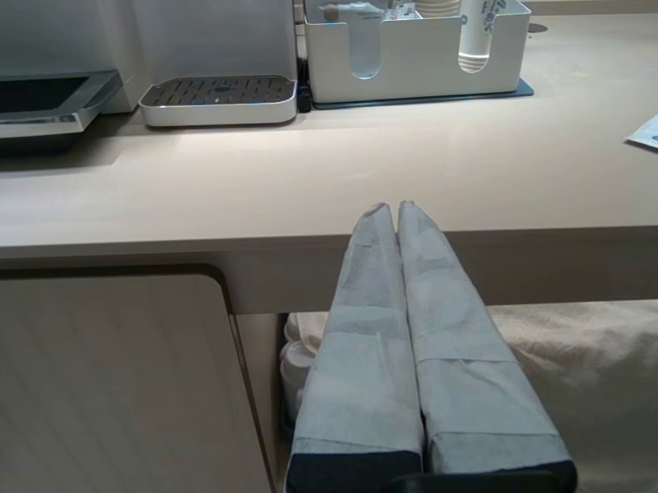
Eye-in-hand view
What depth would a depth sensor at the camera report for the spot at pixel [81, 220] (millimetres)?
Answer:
approximately 501 millimeters
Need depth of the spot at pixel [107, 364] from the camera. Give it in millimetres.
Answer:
approximately 567 millimeters
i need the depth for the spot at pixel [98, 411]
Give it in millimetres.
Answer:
approximately 624 millimeters
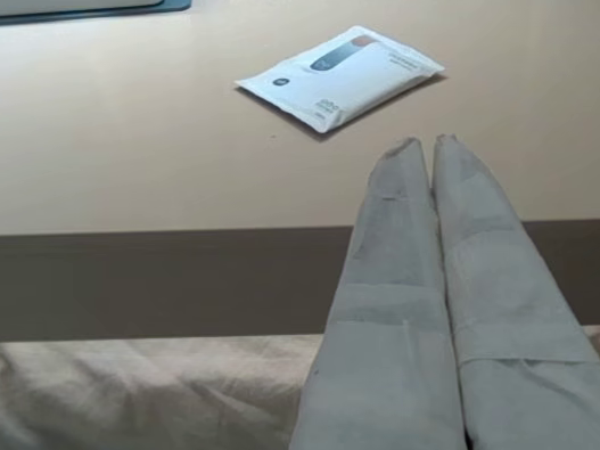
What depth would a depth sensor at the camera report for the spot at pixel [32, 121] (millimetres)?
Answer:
approximately 537 millimeters
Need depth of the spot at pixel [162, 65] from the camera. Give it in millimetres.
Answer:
approximately 587 millimeters
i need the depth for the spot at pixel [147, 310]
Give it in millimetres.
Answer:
approximately 482 millimeters
